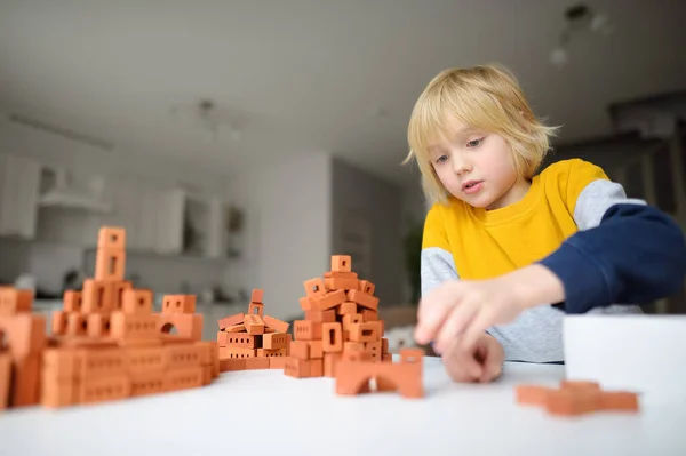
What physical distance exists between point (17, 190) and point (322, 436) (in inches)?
154

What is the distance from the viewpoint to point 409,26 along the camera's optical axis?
8.71ft

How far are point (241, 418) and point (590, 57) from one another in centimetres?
339

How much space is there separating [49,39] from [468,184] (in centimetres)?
294

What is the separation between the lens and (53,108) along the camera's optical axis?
359cm

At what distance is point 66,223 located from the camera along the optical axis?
3.95m

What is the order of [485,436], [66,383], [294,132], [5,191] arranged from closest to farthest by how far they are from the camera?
[485,436]
[66,383]
[5,191]
[294,132]

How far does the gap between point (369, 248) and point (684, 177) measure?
122 inches

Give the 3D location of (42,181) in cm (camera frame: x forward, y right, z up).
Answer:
(377, -250, 39)

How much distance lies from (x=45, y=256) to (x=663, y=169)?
16.5 feet

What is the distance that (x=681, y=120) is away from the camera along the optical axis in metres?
3.54

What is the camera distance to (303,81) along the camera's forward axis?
3.32 m

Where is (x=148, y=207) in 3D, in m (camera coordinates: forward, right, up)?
(4.38, -1.89, 0.20)

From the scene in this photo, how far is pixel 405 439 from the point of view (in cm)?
35

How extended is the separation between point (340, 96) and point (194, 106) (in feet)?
3.88

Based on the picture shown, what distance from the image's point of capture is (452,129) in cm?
77

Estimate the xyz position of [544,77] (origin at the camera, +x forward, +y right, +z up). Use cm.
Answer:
(329, 146, 110)

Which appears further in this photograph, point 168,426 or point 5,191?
point 5,191

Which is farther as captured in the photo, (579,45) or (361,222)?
(361,222)

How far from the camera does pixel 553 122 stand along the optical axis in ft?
13.1

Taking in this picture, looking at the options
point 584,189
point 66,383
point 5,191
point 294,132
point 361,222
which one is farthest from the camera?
point 361,222

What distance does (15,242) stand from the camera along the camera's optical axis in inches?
142

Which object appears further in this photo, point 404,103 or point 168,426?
point 404,103
